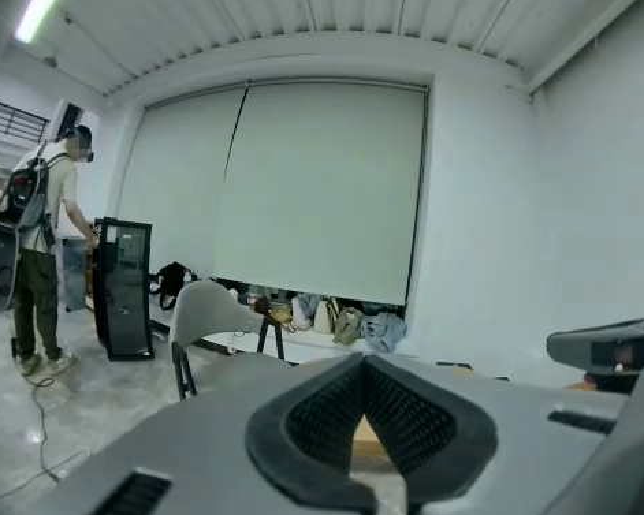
What's the range from the camera to pixel (440,358)?
roughly 4.3 ft
hey which is further back, pixel (555,239) or pixel (417,391)
pixel (555,239)
Please tell me the depth of pixel (472,325) as seen from the camera.
roughly 4.1 ft
distance from camera to pixel (209,344)?
roughly 5.7 ft
If I'm looking through this camera, how far away is pixel (434,152)?
roughly 4.3 ft
distance camera pixel (360,362)
roughly 0.3 ft
